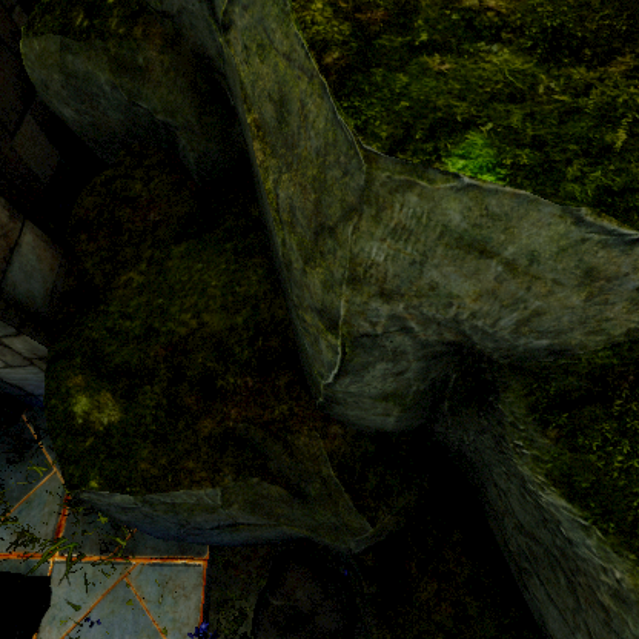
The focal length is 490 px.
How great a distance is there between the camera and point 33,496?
3.75m

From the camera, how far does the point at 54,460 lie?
148 inches

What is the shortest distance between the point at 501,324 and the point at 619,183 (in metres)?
0.50

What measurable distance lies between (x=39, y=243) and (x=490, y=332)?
8.72ft

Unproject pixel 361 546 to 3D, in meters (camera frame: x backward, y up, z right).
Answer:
(-2.85, -1.21, 0.21)

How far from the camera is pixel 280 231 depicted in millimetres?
2015

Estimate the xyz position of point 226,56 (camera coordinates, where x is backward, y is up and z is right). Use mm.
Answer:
(-2457, 1411, -499)

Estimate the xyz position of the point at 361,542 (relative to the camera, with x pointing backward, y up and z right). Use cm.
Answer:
(-283, -119, 21)

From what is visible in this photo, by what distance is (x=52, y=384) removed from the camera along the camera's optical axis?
2.68 m

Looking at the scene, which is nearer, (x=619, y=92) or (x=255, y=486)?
(x=619, y=92)

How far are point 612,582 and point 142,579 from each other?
293 cm

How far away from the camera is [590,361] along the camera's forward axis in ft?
5.35

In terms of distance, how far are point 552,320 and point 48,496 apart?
379 cm

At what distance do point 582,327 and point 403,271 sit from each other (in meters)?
0.55

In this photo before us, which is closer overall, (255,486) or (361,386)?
(361,386)

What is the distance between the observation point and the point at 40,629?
11.0 ft

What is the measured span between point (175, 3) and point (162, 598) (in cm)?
373

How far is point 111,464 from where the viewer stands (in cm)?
260

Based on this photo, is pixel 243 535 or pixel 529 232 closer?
pixel 529 232

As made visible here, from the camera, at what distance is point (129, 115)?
10.6ft

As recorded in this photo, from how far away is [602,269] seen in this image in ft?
4.66

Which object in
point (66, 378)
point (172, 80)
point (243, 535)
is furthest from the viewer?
point (243, 535)

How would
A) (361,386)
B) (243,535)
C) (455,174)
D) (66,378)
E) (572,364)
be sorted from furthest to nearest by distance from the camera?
1. (243,535)
2. (66,378)
3. (361,386)
4. (572,364)
5. (455,174)
